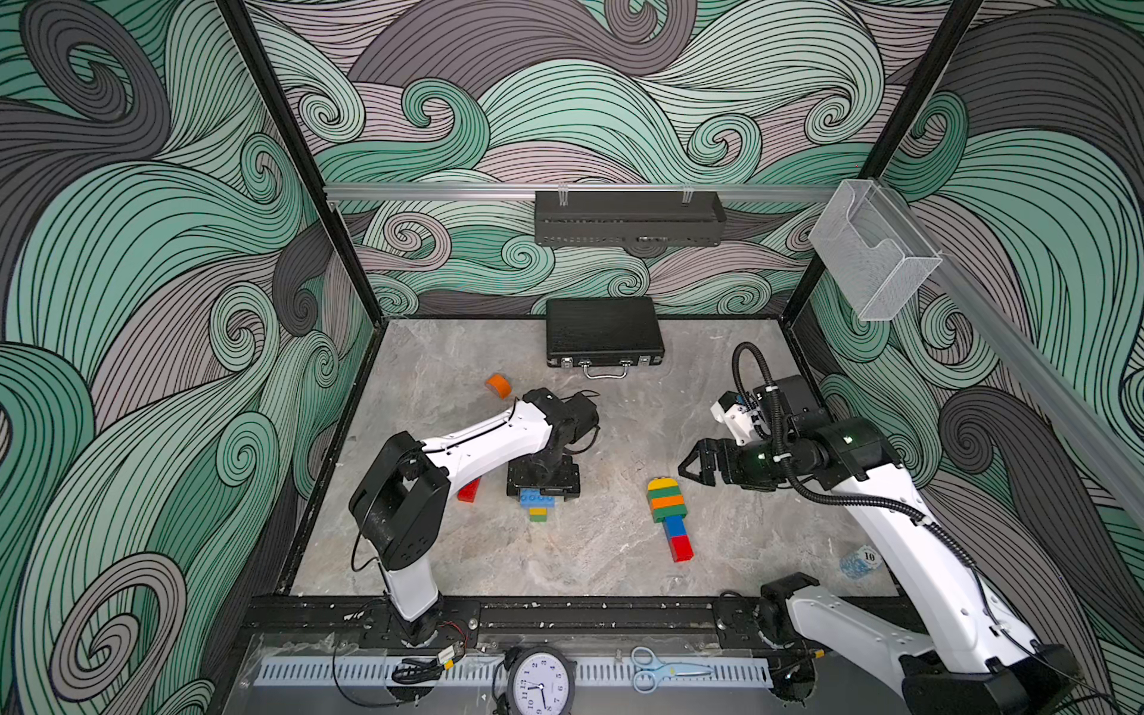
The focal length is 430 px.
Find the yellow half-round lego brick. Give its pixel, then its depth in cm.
(658, 482), 88.8 cm
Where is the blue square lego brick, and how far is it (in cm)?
(675, 527), 84.2 cm
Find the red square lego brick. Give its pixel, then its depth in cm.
(681, 550), 81.3 cm
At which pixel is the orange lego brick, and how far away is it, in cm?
(657, 503), 87.3 cm
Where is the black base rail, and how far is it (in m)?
(678, 622), 0.764 m
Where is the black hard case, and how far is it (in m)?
(604, 335), 1.227 m
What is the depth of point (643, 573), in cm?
80.9
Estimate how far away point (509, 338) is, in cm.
120.0
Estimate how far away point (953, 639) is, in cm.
39.3
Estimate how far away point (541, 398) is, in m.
0.631
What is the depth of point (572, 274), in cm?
117.5
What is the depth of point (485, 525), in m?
0.866
